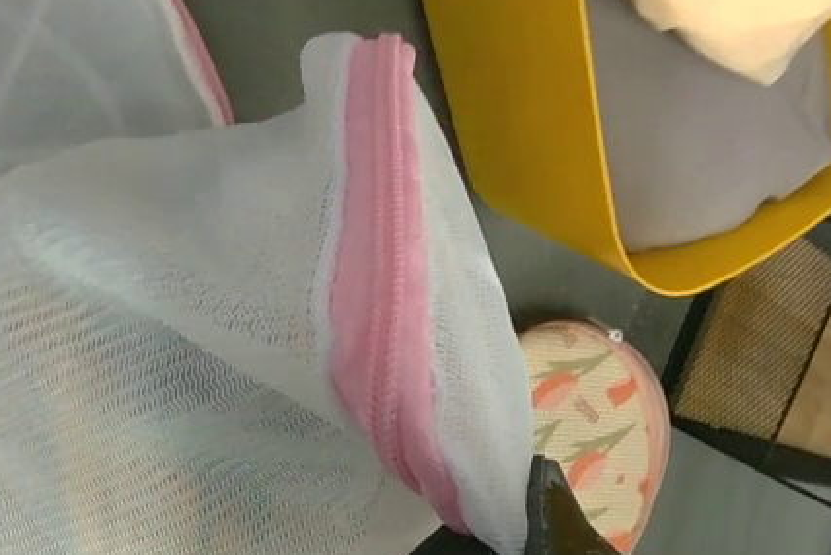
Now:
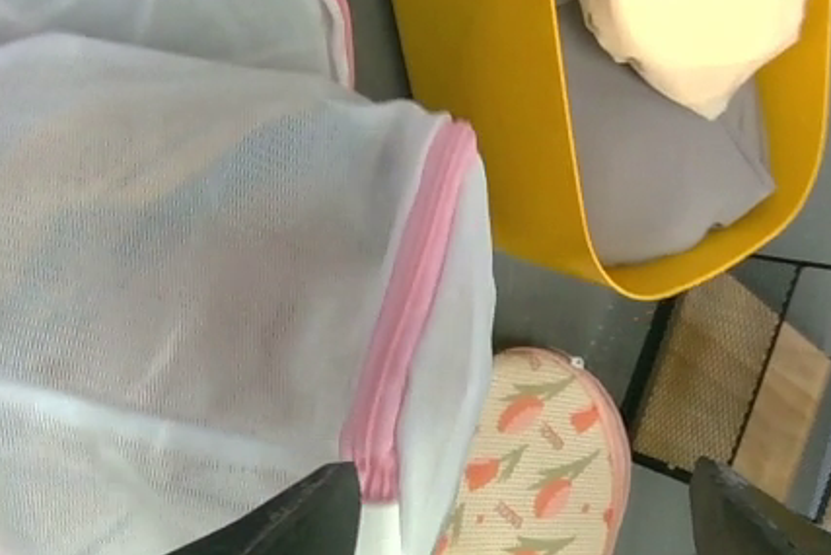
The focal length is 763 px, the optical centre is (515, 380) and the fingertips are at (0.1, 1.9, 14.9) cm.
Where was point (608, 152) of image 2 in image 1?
[647, 132]
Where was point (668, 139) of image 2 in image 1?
[717, 112]
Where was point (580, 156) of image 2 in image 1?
[609, 137]
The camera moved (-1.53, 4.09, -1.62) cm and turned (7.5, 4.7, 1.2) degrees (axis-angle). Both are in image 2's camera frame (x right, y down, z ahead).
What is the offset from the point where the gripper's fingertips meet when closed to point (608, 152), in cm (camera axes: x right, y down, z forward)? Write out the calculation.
In image 1: (647, 132)
Lens distortion: small
With the camera's turn undone = (647, 132) rotated by (-7.5, -4.7, -1.2) degrees = (576, 239)
Disparity in y = 239 - 152 = 87 px
Pixels from centre = 239 - 380 = -141 px
Depth = (focal length * move down - pixels from centre * move ahead) / disparity = (763 * 4.09 - (-141) * (-1.62)) / 87 = (3120.67 - 228.42) / 87 = 2892.25 / 87 = 33.2 cm
Right of the camera = (x - centre x) * depth / focal length = (608 - 515) * 33.2 / 763 = 4.0 cm
Down from the camera = (y - centre y) * depth / focal length = (152 - 380) * 33.2 / 763 = -9.9 cm
Offset = (right, down, depth) - fingertips = (4.0, -9.9, 33.2) - (0.1, 1.9, 14.9) = (3.9, -11.8, 18.3) cm
If I closed now, would that point be between the fingertips? no
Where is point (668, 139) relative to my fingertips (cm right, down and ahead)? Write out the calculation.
In image 1: (717, 112)
Lens distortion: small
With the camera's turn undone = (717, 112) rotated by (-7.5, -4.7, -1.2) degrees = (641, 220)
Disparity in y = 220 - 139 = 81 px
Pixels from centre = 220 - 380 = -160 px
Depth = (focal length * move down - pixels from centre * move ahead) / disparity = (763 * 4.09 - (-160) * (-1.62)) / 81 = (3120.67 - 259.2) / 81 = 2861.47 / 81 = 35.3 cm
Right of the camera = (x - centre x) * depth / focal length = (668 - 515) * 35.3 / 763 = 7.1 cm
Down from the camera = (y - centre y) * depth / focal length = (139 - 380) * 35.3 / 763 = -11.1 cm
Offset = (right, down, depth) - fingertips = (7.1, -11.1, 35.3) - (0.1, 1.9, 14.9) = (7.0, -13.0, 20.4) cm
If I closed now, would that point be between the fingertips? no
